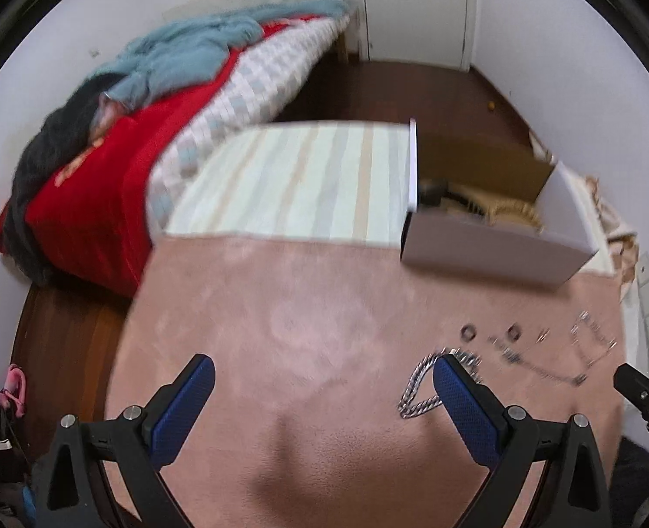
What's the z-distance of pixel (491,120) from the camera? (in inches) About 45 in.
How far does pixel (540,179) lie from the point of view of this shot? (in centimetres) About 22 cm.
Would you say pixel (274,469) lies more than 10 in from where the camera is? No.
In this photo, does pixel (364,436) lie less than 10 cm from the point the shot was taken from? No.
